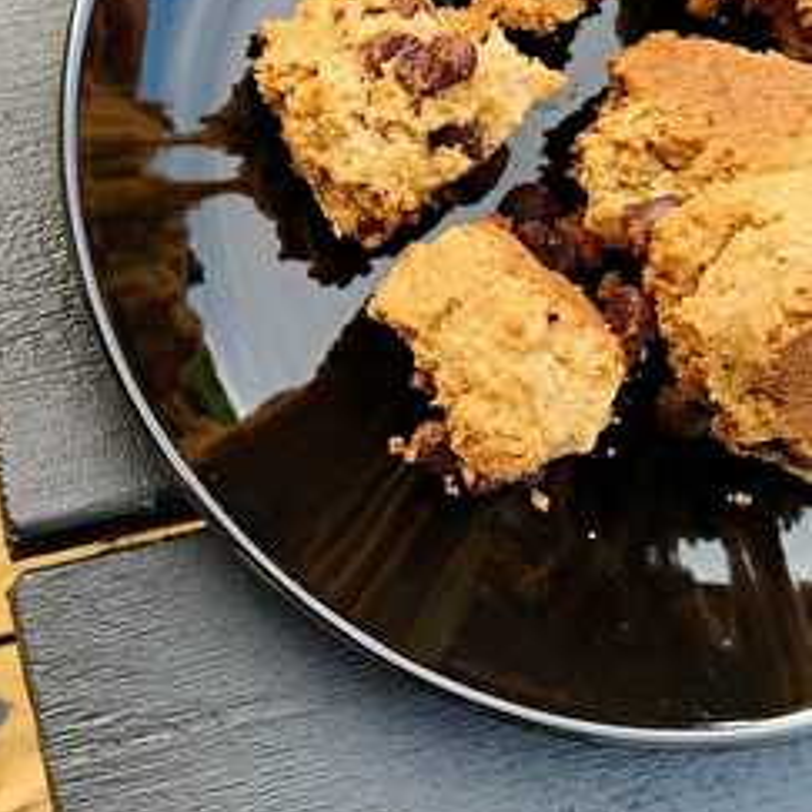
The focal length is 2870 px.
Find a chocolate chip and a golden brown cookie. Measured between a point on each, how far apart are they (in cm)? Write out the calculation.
Chocolate chip: pixel (422, 61), depth ≈ 52.5 cm
Golden brown cookie: pixel (389, 95), depth ≈ 52.5 cm
Difference in the image plane ≈ 0.9 cm
Depth difference = 52.5 - 52.5 = 0.0 cm
Straight-line distance = sqrt(difference in the image plane^2 + depth difference^2) = sqrt(0.9^2 + 0.0^2) = 0.9 cm
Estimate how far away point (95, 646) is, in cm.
53.4
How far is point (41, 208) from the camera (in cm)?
54.6
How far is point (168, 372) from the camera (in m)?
0.523
